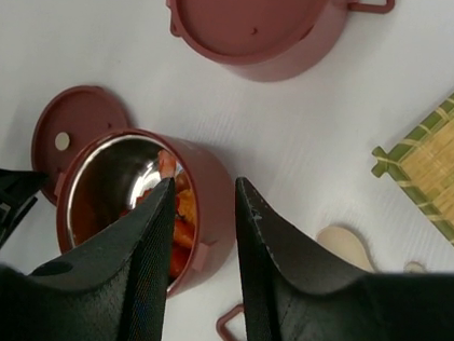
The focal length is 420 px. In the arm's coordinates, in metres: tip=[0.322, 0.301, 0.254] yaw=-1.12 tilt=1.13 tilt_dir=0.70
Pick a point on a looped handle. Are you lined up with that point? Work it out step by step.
Looped handle: at (221, 326)
Spot straight below the gripper: (332, 199)
Offset right in the picture ≈ -0.105 m
Offset up in the picture ≈ -0.115 m
Picture right, in the arm's axes = (cos(yaw), sin(yaw)) = (cos(-1.12), sin(-1.12)) = (0.436, -0.900)
Picture up, in the arm's axes = (-sin(yaw), cos(yaw)) = (0.900, 0.436)
Move = offset right × picture right + offset up × picture up = -0.105 × (0.436, -0.900) + (-0.115) × (0.900, 0.436) = (-0.149, 0.044) m
New position = tip + move = (0.322, 0.301) + (-0.149, 0.044) = (0.173, 0.345) m
Length of the move = √((-0.149)² + 0.044²) = 0.155 m
Lined up (within 0.02 m)? 0.155 ≥ 0.02, so no
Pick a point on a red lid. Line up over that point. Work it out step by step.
Red lid: at (243, 5)
Spot straight below the gripper: (332, 199)
Offset right in the picture ≈ -0.053 m
Offset up in the picture ≈ 0.157 m
Picture right, in the arm's axes = (cos(yaw), sin(yaw)) = (cos(-1.12), sin(-1.12)) = (0.436, -0.900)
Picture up, in the arm's axes = (-sin(yaw), cos(yaw)) = (0.900, 0.436)
Move = offset right × picture right + offset up × picture up = -0.053 × (0.436, -0.900) + 0.157 × (0.900, 0.436) = (0.118, 0.116) m
New position = tip + move = (0.322, 0.301) + (0.118, 0.116) = (0.440, 0.417) m
Length of the move = √(0.118² + 0.116²) = 0.165 m
Lined up before the move (within 0.02 m)? 0.165 ≥ 0.02, so no
